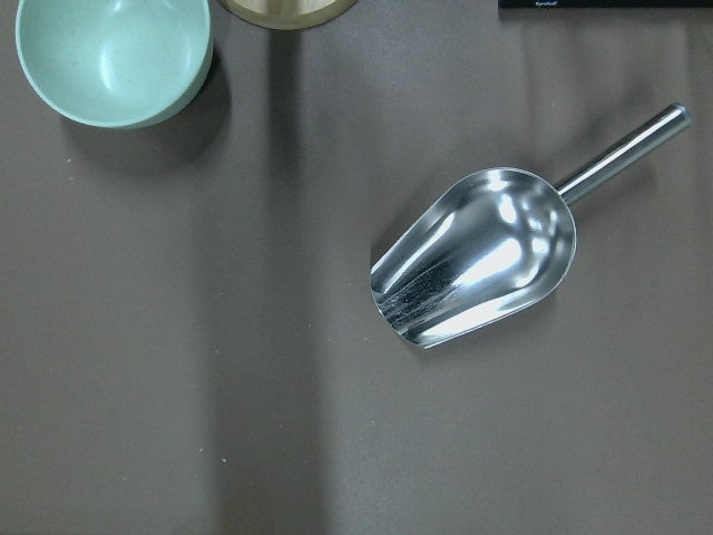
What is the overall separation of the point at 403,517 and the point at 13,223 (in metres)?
0.38

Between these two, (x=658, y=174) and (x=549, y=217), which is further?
(x=658, y=174)

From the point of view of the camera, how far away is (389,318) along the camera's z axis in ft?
1.24

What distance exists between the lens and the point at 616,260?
37.9 cm

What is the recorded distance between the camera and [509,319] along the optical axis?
0.38m

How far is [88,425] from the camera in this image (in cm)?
39.8

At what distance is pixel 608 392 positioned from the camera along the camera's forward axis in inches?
14.89

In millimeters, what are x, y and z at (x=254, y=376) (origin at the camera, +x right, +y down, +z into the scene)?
(-79, 84, 392)

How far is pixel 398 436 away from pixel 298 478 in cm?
8.3

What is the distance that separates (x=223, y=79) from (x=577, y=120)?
269 mm

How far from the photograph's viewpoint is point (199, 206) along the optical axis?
0.40 metres

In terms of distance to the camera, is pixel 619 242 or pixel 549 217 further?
pixel 619 242

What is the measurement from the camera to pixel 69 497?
1.308ft

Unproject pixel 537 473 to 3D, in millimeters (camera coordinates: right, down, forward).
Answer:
(133, 153, 380)

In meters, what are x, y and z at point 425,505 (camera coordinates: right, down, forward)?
(0.050, 0.179, 0.384)

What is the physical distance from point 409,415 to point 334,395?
0.06 meters

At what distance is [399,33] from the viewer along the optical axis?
0.39m

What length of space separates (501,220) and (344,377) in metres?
0.16

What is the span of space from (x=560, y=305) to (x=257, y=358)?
23.0cm

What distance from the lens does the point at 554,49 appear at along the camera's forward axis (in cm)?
38.3
